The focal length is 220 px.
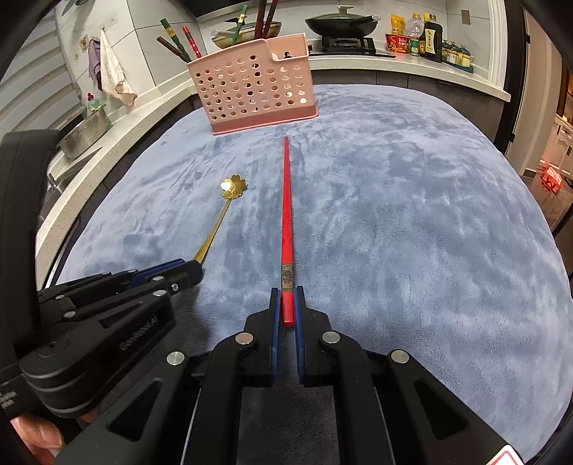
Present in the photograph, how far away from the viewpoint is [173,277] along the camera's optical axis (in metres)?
0.132

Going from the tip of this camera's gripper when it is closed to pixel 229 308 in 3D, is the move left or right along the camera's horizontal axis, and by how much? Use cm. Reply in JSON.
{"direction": "left", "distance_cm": 4.1}

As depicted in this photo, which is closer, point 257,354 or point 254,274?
point 257,354

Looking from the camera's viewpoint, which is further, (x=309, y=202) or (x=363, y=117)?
(x=363, y=117)

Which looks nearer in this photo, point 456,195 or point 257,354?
point 257,354

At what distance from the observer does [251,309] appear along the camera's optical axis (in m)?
0.143

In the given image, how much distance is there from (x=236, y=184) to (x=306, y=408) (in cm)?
20.2

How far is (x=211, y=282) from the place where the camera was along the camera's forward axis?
16.1 centimetres

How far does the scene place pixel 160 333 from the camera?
0.267ft

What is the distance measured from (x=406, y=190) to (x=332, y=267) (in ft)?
0.348

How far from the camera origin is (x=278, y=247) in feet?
0.560

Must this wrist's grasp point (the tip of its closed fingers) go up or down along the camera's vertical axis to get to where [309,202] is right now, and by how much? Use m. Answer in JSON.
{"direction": "up", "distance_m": 0.070}

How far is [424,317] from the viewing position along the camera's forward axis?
115mm

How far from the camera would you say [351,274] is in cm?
14.5

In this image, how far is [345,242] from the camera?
0.162 metres

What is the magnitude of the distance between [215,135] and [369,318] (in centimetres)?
35.6

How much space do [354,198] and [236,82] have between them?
0.828ft

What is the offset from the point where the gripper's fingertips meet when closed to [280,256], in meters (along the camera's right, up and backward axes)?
(-0.006, 0.025, -0.037)

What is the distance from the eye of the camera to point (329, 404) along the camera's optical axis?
0.098 m

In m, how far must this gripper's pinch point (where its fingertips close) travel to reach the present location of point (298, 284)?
0.022

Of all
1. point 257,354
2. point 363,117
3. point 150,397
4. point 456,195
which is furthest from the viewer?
point 363,117

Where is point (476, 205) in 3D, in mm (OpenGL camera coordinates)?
(181, 33, -153)

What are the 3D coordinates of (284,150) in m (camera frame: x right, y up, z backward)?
(-0.003, 0.107, -0.249)

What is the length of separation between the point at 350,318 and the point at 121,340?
0.122 m

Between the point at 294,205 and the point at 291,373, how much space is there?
0.447 feet

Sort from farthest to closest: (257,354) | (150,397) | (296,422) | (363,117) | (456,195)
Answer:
(363,117) > (456,195) > (296,422) > (257,354) > (150,397)

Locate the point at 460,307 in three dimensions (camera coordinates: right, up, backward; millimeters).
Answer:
(116, -45, -111)
